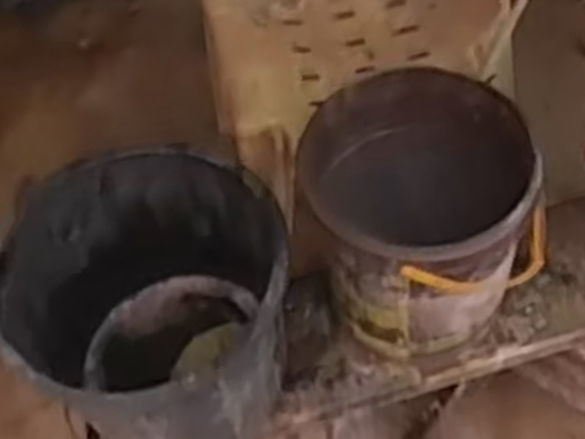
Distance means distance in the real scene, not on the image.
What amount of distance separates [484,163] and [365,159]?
0.131 meters

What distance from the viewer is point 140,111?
1.801 meters

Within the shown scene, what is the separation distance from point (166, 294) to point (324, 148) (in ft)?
0.844

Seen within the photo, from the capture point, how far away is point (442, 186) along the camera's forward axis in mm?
1097

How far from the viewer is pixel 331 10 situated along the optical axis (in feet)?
4.886

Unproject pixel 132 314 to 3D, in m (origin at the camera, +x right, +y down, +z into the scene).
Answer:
(-0.168, 0.100, 1.162)

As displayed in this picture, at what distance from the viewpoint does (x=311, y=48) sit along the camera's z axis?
1.448m

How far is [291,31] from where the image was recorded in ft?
4.803

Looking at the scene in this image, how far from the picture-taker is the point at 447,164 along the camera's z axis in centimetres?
109.4

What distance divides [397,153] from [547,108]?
0.864 m

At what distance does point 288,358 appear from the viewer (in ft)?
3.783

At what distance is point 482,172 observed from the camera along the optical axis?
3.621ft

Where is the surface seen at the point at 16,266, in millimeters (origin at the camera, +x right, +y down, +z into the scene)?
(-255, 43, 1023)

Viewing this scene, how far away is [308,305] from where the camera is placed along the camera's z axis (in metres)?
1.179

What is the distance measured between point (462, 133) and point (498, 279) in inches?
6.17

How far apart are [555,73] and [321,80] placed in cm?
63.0

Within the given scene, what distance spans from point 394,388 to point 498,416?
0.436m

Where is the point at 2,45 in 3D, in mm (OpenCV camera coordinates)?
(-508, -307, 1912)
